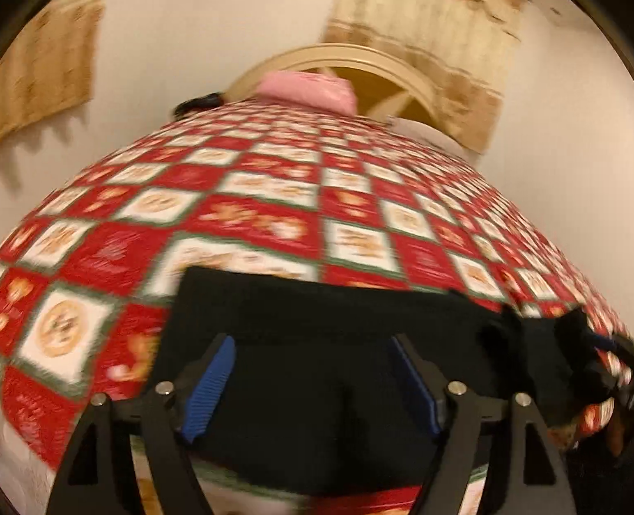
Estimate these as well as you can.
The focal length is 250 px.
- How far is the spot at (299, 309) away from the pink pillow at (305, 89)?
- 138.3 cm.
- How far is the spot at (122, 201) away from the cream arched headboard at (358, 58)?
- 175.6 cm.
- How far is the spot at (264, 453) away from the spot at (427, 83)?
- 204.1 cm.
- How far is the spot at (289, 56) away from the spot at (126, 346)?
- 186.4 cm.
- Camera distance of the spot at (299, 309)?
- 16.8 cm.
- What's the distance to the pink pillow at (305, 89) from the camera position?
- 116.1 cm.
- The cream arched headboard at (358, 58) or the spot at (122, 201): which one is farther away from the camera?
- The cream arched headboard at (358, 58).
